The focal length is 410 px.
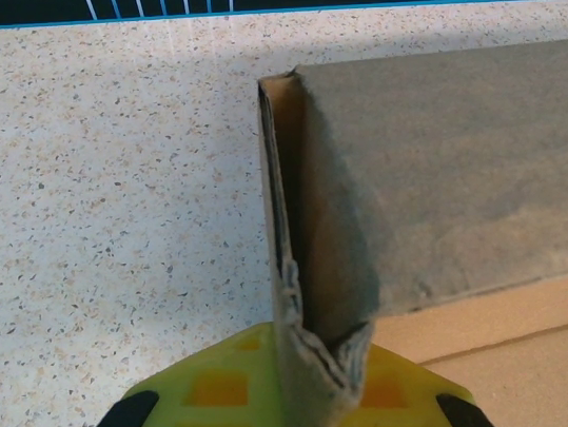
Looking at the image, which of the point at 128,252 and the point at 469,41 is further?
the point at 469,41

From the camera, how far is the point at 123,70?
0.290 metres

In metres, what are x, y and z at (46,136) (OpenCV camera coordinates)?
(-0.152, -0.049, 0.262)

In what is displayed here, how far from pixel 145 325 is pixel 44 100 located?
17.1 cm

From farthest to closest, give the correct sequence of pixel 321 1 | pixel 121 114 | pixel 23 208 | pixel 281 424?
1. pixel 321 1
2. pixel 121 114
3. pixel 23 208
4. pixel 281 424

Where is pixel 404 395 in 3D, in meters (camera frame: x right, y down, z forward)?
(0.018, 0.028, 0.063)

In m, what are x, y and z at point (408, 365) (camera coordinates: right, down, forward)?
(0.022, 0.026, 0.072)

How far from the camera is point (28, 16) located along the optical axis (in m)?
0.315

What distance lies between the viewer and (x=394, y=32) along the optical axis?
0.327 metres

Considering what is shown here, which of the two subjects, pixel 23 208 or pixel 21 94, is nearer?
pixel 23 208

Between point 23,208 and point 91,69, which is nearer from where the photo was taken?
point 23,208

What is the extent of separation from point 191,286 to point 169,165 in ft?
0.263

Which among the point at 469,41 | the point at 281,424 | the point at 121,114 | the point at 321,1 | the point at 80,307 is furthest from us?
the point at 321,1

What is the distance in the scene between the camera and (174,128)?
0.891 feet

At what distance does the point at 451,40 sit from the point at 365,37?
0.073 meters

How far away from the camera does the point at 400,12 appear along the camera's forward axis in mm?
339

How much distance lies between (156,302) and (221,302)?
0.035 metres

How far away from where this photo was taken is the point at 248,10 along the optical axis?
34.4 cm

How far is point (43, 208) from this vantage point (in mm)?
241

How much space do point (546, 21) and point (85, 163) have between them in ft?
1.286

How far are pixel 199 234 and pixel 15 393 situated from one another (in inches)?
4.55

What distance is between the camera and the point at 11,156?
0.833 feet

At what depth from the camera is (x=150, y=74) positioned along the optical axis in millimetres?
290
